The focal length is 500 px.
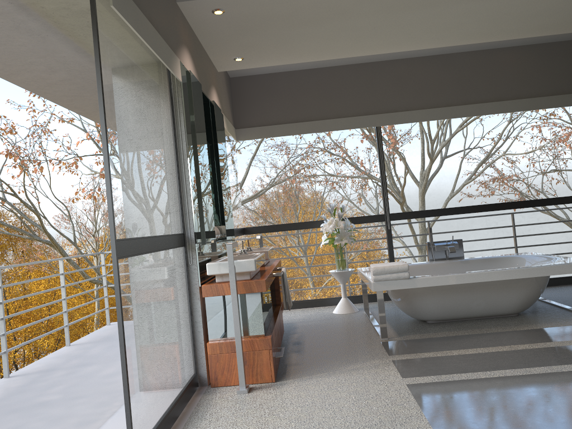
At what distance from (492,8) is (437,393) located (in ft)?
10.9

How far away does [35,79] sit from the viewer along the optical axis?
364 centimetres

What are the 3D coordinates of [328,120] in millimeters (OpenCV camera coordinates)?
(536, -1112, 6219)

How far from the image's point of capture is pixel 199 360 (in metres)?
3.48

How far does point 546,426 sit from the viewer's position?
2.36 m

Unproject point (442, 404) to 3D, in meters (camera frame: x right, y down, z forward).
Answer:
(0.87, 1.08, 2.74)

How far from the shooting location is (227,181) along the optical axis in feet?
16.6

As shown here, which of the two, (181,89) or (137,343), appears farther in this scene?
(137,343)

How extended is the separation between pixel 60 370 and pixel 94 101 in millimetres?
2365

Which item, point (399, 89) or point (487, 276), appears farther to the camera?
point (399, 89)

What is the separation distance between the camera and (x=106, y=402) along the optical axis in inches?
131

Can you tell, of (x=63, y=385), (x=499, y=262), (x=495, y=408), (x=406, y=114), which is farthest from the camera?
(x=406, y=114)

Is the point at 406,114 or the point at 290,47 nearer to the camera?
the point at 290,47

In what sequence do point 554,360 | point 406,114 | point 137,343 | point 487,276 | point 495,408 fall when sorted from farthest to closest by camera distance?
1. point 406,114
2. point 137,343
3. point 487,276
4. point 554,360
5. point 495,408

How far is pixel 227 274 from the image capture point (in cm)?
352

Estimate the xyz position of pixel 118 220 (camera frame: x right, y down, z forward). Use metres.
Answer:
(-1.00, 0.07, 2.94)

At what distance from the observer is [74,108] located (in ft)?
14.8

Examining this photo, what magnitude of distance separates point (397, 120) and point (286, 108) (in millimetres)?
1393

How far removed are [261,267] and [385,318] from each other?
1.17 metres

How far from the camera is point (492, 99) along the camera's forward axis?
20.2 ft

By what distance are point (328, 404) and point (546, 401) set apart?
1181 millimetres

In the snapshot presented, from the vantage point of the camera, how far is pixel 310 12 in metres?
4.06

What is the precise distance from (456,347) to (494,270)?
88 centimetres
